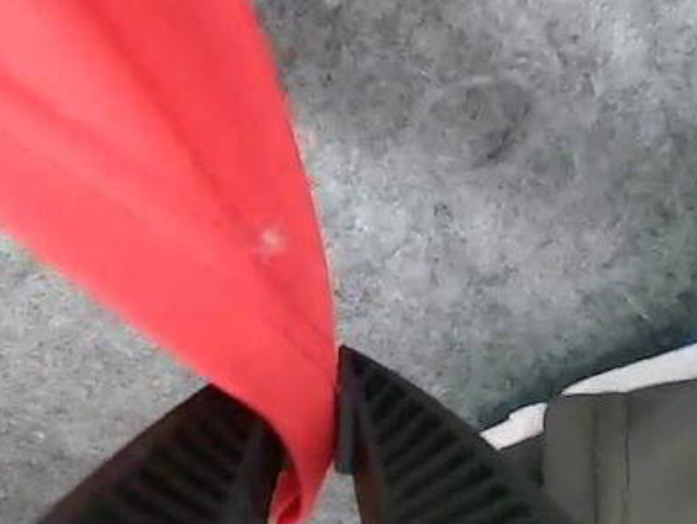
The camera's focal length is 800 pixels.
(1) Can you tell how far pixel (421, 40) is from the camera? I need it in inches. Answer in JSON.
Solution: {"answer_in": 7.9}
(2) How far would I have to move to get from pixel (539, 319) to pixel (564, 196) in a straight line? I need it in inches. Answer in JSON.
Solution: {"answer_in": 1.5}
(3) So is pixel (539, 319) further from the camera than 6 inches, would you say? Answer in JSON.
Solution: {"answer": true}
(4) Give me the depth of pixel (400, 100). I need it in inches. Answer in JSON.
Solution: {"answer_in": 8.2}
